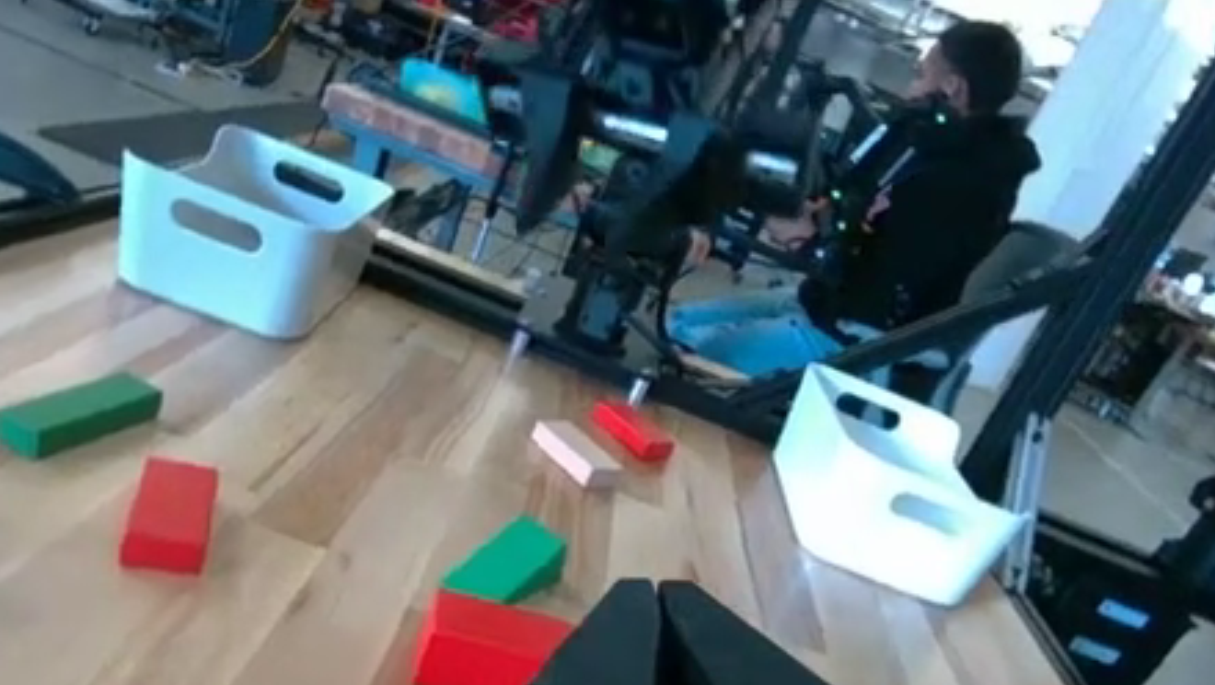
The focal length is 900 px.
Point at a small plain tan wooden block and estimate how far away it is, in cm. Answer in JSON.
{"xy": [567, 446], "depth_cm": 58.2}
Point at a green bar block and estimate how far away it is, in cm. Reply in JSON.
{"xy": [100, 407], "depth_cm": 41.5}
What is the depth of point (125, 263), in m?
0.564
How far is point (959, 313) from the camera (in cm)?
72.8
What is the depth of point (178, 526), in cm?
36.2
